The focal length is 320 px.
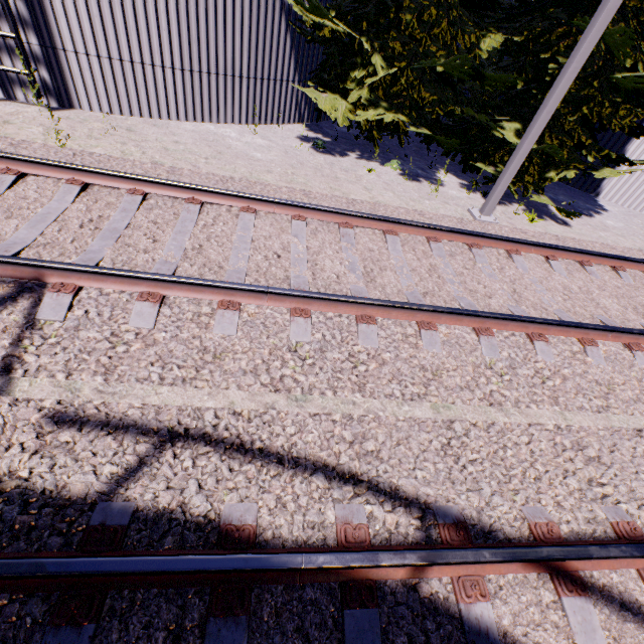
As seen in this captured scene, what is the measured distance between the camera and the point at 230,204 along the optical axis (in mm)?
4859

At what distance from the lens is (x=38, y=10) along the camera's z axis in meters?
5.61

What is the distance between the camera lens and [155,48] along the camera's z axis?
21.0 ft

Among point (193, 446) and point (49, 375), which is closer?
point (193, 446)

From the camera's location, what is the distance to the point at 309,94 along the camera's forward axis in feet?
23.3

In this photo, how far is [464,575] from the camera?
7.07 ft

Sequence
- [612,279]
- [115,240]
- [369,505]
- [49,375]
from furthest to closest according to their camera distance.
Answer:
[612,279], [115,240], [49,375], [369,505]

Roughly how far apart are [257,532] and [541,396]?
3.35 meters

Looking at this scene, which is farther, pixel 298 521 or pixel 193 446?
pixel 193 446

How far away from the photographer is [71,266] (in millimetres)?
3119

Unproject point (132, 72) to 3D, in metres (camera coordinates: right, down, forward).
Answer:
(-3.85, -5.06, 6.54)

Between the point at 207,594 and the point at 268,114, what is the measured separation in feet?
31.3

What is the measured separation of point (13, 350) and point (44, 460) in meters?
1.15

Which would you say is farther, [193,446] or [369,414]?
[369,414]

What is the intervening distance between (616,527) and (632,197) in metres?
11.5

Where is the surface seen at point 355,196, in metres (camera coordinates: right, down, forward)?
(0.68, -2.53, 6.52)

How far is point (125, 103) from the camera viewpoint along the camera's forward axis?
6.84m

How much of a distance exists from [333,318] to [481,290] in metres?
2.51

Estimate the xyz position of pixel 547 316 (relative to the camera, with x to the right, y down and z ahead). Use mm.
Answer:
(3247, -80, 4629)

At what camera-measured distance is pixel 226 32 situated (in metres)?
6.74

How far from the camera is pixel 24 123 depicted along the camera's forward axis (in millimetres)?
5809

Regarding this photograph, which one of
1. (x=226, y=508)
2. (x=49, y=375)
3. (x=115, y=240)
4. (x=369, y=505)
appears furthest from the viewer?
(x=115, y=240)

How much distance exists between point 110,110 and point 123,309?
620cm
